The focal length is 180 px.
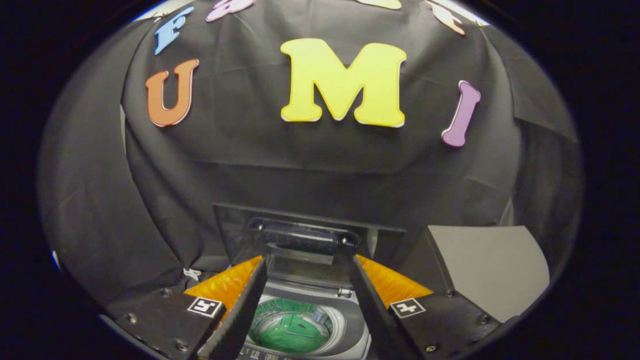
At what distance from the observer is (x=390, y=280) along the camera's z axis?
10.0 centimetres

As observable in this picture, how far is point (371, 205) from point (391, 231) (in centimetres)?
35.6

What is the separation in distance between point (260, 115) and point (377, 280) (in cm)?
54.3

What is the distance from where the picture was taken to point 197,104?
1.562ft

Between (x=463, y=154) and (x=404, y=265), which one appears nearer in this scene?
(x=404, y=265)

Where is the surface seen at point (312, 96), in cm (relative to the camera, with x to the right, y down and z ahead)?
(-1.9, -26.7, 46.6)

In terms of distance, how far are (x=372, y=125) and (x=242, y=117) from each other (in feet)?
1.287

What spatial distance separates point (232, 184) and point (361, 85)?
567 mm

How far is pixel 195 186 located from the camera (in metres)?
0.626

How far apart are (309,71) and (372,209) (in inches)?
21.73

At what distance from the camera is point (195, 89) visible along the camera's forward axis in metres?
0.450

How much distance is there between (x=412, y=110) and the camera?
0.471 metres

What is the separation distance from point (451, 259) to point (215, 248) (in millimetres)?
1008

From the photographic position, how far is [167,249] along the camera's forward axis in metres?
0.703

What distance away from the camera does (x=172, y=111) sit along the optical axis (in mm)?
477

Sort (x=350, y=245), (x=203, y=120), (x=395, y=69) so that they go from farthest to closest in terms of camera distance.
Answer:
(x=203, y=120)
(x=395, y=69)
(x=350, y=245)

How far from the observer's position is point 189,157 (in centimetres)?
56.9

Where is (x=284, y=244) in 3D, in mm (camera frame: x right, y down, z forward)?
(-61, 128, 298)

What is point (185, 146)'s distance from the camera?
54.8cm

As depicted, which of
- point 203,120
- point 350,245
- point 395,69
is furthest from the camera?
point 203,120

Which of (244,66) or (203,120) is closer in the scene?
(244,66)

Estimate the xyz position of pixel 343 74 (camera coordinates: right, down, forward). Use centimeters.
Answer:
(6.8, -33.5, 42.9)
